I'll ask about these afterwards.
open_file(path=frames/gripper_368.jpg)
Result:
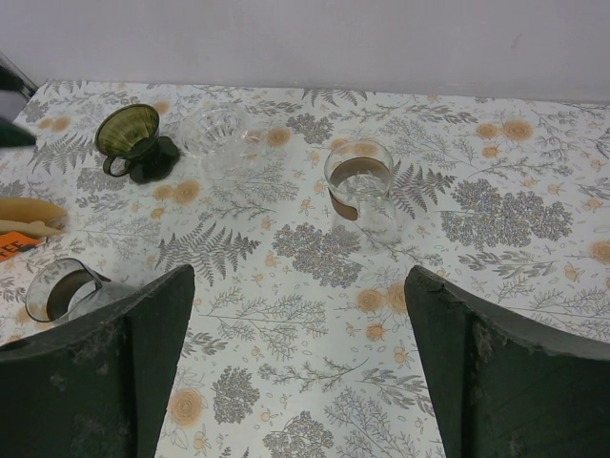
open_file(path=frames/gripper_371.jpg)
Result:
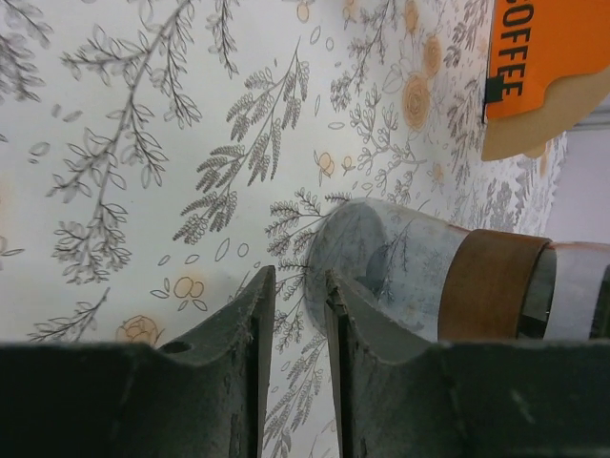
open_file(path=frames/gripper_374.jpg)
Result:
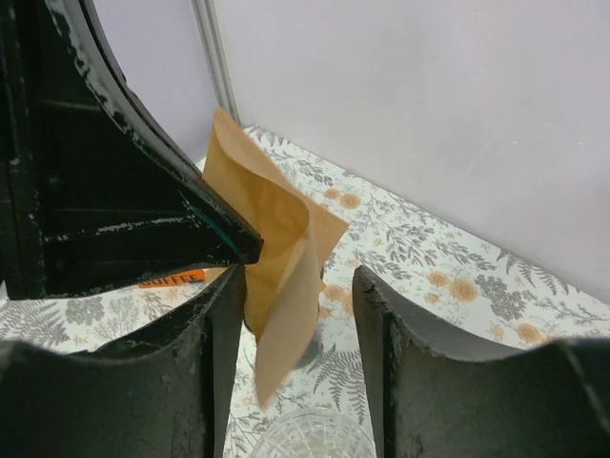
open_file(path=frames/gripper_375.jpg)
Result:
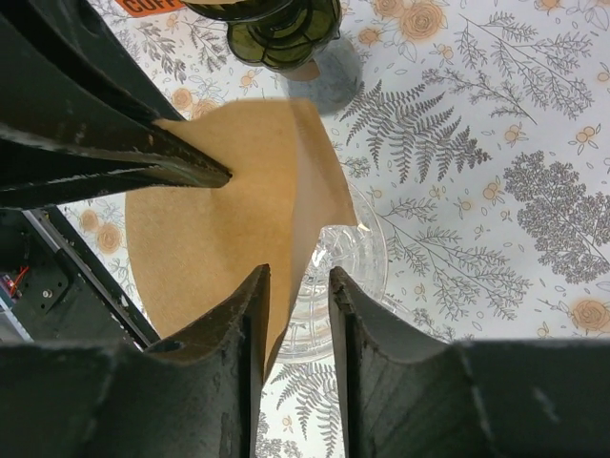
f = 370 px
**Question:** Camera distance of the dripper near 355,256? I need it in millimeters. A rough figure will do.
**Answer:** 397 mm.

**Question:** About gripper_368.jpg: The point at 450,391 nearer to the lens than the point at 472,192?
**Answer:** Yes.

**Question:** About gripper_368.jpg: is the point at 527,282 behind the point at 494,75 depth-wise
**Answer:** No.

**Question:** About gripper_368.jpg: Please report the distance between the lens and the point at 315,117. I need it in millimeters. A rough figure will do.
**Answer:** 617 mm.

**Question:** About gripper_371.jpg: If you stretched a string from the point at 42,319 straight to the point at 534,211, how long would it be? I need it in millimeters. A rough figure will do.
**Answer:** 622 mm.

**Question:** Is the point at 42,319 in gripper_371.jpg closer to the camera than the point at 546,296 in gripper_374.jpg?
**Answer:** Yes.

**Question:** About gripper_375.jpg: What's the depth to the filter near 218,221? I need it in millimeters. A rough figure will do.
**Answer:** 170 mm.

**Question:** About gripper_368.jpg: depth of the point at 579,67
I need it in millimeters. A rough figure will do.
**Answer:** 511 mm.

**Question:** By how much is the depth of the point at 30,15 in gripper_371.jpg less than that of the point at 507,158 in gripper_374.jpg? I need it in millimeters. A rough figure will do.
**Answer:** 431 mm.

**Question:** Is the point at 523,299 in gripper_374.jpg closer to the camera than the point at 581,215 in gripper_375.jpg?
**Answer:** No.

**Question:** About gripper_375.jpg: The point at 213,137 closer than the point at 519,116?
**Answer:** Yes.

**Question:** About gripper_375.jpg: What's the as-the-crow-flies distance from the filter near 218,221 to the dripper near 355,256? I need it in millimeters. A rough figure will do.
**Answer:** 248 mm.

